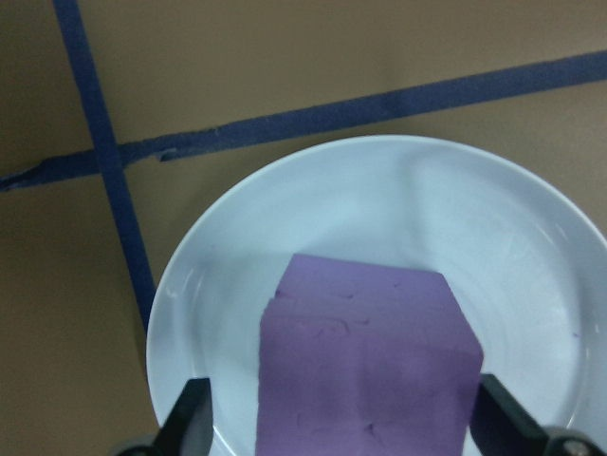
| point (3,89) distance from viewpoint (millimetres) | 178 |
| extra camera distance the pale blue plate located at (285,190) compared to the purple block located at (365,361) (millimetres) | 42 |
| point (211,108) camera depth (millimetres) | 172 |
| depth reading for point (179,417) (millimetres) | 120 |
